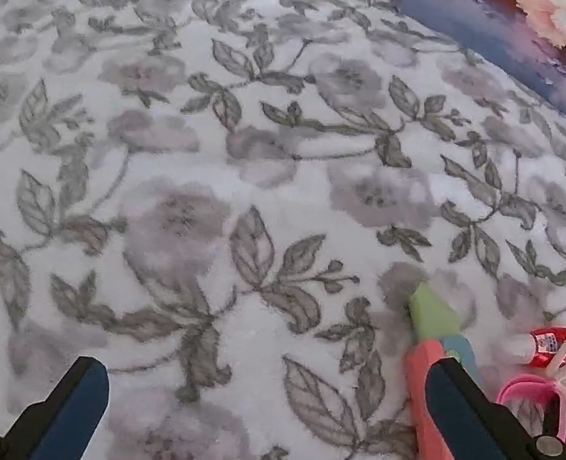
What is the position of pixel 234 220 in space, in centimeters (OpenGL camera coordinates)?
(-2.9, 0.6, -23.9)

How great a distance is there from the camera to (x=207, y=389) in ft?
0.624

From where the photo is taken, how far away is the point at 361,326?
218mm

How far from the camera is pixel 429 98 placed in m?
0.322

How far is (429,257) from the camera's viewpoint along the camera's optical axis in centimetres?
24.5

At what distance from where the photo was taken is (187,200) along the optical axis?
24.0 cm

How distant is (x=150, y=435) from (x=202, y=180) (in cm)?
15.4

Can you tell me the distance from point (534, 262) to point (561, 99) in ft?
0.756

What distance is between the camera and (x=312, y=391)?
197 millimetres

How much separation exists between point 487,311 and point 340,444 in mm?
127

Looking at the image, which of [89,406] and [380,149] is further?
[380,149]

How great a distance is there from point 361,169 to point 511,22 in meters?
0.269

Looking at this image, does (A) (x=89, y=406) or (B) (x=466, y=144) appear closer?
(A) (x=89, y=406)

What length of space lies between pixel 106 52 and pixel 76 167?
5.17 inches

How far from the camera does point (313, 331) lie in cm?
21.4

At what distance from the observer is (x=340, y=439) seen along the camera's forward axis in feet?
0.611

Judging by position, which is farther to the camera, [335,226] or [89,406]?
[335,226]

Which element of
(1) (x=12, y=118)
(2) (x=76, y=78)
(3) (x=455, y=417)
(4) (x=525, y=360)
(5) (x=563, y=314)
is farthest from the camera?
(2) (x=76, y=78)

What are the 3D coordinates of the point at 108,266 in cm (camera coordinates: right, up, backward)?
(-9.9, -2.0, -21.4)

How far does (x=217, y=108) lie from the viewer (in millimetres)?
282

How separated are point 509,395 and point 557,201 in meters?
0.190

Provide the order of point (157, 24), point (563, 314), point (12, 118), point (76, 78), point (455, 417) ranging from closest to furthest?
point (455, 417) → point (563, 314) → point (12, 118) → point (76, 78) → point (157, 24)

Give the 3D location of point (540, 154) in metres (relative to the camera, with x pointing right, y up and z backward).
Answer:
(0.238, 0.072, -0.312)
